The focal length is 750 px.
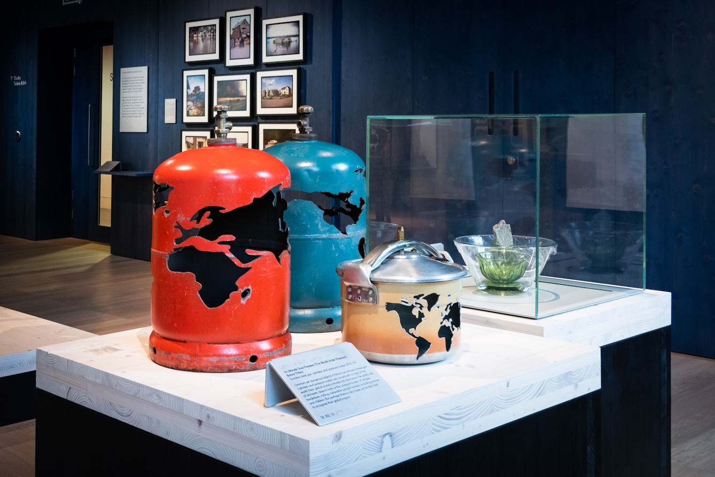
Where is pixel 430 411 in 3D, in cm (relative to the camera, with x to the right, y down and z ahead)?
(11, 27, 117)

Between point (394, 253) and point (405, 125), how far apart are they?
0.70m

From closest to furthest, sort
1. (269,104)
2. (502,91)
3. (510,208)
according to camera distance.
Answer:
(510,208) < (502,91) < (269,104)

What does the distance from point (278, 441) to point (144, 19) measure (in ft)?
25.0

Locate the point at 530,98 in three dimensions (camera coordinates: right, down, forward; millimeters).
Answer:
(1114, -905, 4840)

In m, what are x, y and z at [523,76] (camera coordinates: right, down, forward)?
(1.08, -1.05, 4.87)

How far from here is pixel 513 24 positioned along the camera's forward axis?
4906 millimetres

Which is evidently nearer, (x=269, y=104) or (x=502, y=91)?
(x=502, y=91)

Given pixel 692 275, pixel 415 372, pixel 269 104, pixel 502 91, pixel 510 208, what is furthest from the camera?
pixel 269 104

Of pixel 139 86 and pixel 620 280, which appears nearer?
pixel 620 280

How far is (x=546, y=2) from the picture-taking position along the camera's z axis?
185 inches

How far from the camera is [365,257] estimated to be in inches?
53.8

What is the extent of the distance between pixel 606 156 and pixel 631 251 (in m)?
0.30

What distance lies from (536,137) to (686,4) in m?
2.88

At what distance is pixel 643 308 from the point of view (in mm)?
2016

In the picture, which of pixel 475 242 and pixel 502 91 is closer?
pixel 475 242

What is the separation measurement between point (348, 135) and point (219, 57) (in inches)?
71.6

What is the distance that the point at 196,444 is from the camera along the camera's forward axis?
1.17m

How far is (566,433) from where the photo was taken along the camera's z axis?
1.47 m

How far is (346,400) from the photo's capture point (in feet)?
3.70

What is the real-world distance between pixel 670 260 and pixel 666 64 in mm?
1112

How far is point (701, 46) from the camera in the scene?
13.5 ft

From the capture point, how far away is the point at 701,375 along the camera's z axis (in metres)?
3.87
